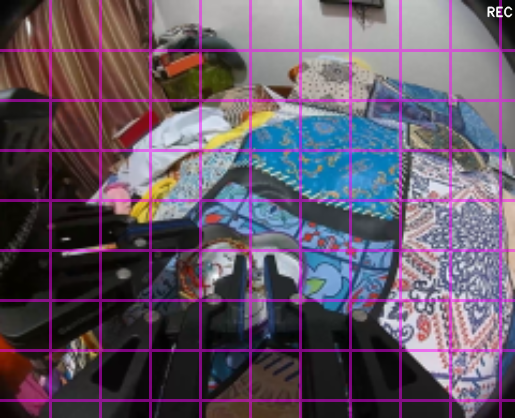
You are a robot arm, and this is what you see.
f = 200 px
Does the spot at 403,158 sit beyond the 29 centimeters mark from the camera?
No
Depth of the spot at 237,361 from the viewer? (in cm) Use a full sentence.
Measured from the camera, the spot at 237,361 is 11.4 centimeters away.
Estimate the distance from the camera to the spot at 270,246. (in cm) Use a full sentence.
The spot at 270,246 sits 15.5 centimeters from the camera.
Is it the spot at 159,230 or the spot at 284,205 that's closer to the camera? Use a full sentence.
In the comparison between the spot at 159,230 and the spot at 284,205, the closer to the camera is the spot at 159,230.
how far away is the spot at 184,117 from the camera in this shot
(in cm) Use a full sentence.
In camera coordinates, the spot at 184,117 has a depth of 76.7 centimeters.
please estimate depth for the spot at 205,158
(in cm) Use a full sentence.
Measured from the camera, the spot at 205,158 is 28.9 centimeters away.
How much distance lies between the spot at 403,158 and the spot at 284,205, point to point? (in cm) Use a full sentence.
Taking depth into account, the spot at 403,158 and the spot at 284,205 are 17.7 centimeters apart.
